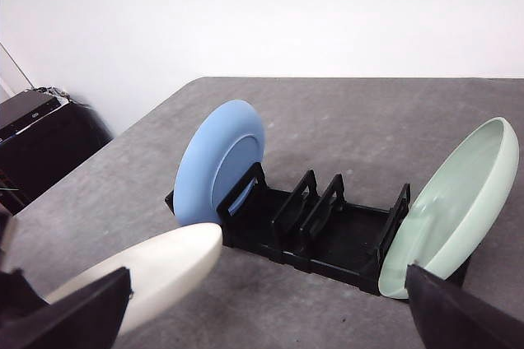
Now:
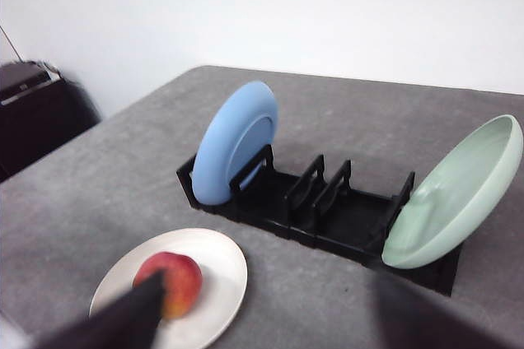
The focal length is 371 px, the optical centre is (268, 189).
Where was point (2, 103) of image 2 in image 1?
[16, 133]
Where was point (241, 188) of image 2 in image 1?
[231, 212]
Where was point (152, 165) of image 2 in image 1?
[149, 190]
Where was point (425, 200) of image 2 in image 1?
[425, 212]
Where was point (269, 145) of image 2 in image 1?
[257, 163]
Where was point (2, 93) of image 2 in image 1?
[16, 123]
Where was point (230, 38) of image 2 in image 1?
[222, 48]
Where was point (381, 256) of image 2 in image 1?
[378, 282]
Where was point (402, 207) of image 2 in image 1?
[401, 221]
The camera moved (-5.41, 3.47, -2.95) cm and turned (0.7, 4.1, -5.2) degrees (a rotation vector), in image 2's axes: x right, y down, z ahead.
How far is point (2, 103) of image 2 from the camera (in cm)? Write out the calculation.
In image 1: (16, 133)
Lens distortion: small
Corrected for the turn = (16, 133) rotated by (-0.7, -4.1, 5.2) degrees = (-18, 110)
Disparity in x = -18 − 2 = -20 px
Pixels from centre = -18 − 268 = -286 px
Depth = (focal length × move right − pixels from centre × move ahead) / disparity = (371 × (-5.41) − (-286) × (-2.95)) / (-20) = (-2007.11 − 843.7) / (-20) = -2850.81 / (-20) = 142.5 cm
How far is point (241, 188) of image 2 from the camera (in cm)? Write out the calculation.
In image 1: (231, 212)
Lens distortion: small
Corrected for the turn = (231, 212) rotated by (-0.7, -4.1, 5.2) degrees = (202, 212)
Disparity in x = 202 − 241 = -39 px
Pixels from centre = 202 − 268 = -66 px
Depth = (focal length × move right − pixels from centre × move ahead) / disparity = (371 × (-5.41) − (-66) × (-2.95)) / (-39) = (-2007.11 − 194.7) / (-39) = -2201.81 / (-39) = 56.5 cm
